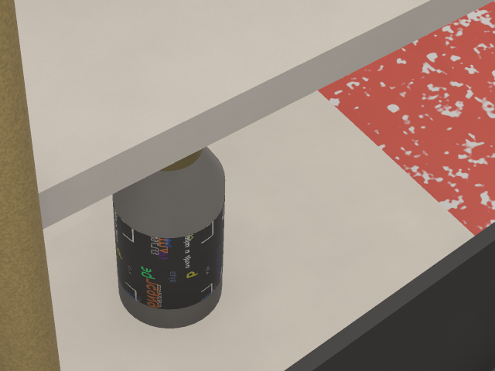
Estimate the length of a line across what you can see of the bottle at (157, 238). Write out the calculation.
Actual size ≈ 4.8 cm
Edges: (115, 241), (223, 235)
Apparent size = √((223 − 115)² + (241 − 235)²) = 108 px
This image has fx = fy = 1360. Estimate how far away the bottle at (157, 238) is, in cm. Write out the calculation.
Distance from the camera = focal length × actual size / apparent size = 1360 × 4.8 / 108 = 60.4 cm
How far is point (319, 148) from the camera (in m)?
0.714
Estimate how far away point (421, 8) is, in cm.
44.6
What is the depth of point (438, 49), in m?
0.792
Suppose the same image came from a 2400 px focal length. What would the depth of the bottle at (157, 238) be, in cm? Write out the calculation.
Distance from the camera = focal length × actual size / apparent size = 2400 × 4.8 / 108 = 106.7 cm
